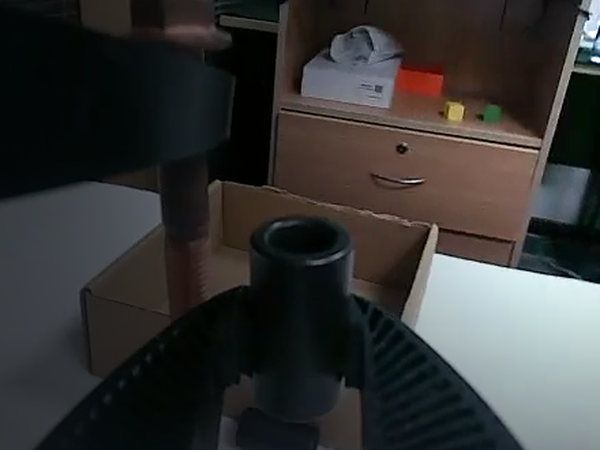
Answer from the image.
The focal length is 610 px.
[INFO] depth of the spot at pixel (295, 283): 0.118 m
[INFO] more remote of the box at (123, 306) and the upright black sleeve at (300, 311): the box
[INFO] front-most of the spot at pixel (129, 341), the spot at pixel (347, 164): the spot at pixel (129, 341)
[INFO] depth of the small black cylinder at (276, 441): 0.309 m
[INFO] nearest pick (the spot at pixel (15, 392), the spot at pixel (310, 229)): the spot at pixel (310, 229)
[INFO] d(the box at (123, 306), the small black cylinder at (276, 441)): 0.107 m
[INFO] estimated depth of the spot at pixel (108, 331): 0.341 m
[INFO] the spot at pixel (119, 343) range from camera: 0.342 m
